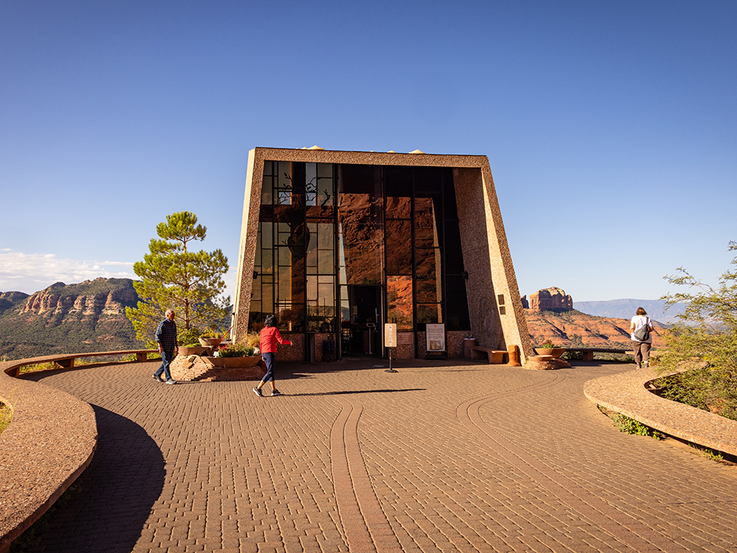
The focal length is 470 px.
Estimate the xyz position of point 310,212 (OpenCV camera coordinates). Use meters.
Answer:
(-2.23, -2.43, 17.75)

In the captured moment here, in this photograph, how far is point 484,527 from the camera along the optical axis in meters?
3.74

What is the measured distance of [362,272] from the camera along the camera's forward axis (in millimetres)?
18072

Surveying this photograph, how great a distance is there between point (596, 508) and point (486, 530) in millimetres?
1177

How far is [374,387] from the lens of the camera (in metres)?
11.2

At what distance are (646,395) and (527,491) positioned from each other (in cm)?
443

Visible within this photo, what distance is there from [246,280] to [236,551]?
13.4m

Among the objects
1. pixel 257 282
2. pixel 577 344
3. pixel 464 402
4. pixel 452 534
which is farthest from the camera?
pixel 577 344

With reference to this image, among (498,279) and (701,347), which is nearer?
(701,347)

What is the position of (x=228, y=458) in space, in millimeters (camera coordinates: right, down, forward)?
(-1653, 2141, 5462)

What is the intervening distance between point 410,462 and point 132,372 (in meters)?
11.4

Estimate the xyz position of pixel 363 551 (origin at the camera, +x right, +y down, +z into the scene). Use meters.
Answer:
(-0.04, 1.93, 3.30)

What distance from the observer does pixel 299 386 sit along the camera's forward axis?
11297 mm

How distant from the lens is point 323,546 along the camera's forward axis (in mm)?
3361

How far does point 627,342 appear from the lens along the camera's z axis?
57636 millimetres

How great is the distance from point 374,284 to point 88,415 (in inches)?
499

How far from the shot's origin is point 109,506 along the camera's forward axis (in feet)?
13.2

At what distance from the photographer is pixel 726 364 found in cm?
721

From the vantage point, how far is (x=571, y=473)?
5.12m

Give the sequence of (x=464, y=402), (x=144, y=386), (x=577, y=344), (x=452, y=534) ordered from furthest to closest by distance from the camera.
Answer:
(x=577, y=344) → (x=144, y=386) → (x=464, y=402) → (x=452, y=534)

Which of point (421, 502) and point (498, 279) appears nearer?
point (421, 502)

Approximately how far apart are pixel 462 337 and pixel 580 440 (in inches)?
479

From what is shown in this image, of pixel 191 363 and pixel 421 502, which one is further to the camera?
pixel 191 363
